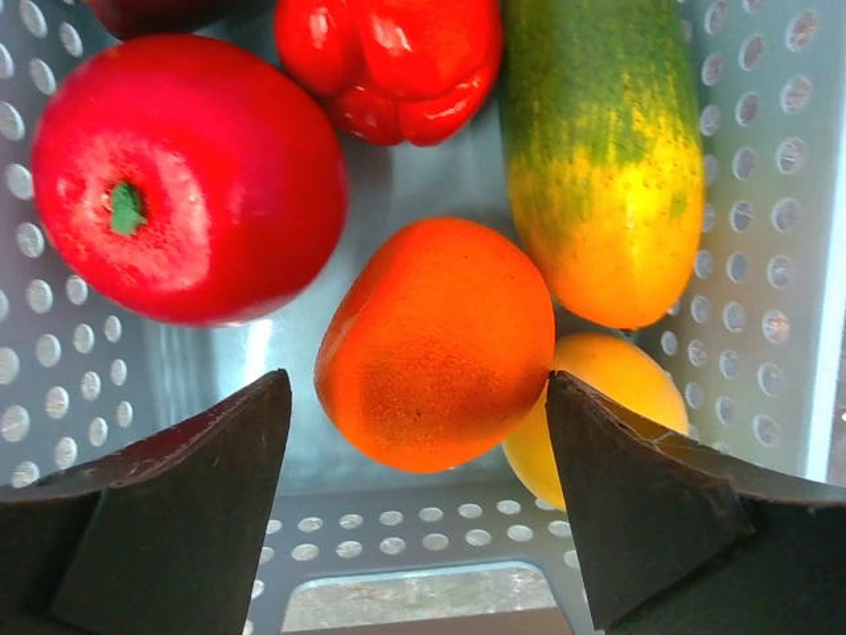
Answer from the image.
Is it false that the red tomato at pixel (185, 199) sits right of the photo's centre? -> yes
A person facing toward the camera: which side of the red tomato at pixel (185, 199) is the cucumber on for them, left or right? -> left
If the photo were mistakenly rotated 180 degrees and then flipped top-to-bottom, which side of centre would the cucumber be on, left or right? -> left
